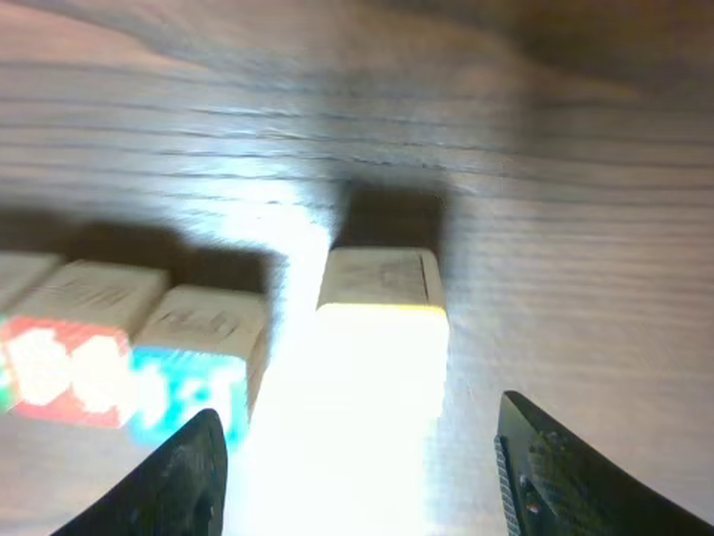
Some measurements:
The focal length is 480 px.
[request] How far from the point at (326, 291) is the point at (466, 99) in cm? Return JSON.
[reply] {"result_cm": 5.4}
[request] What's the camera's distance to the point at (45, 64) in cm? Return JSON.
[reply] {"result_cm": 11.1}
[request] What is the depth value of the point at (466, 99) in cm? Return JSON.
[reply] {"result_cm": 11.1}
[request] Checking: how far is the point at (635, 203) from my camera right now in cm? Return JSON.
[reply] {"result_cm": 12.1}
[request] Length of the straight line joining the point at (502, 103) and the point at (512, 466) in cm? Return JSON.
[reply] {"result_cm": 7.7}
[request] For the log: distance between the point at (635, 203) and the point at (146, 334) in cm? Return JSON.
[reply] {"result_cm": 12.6}
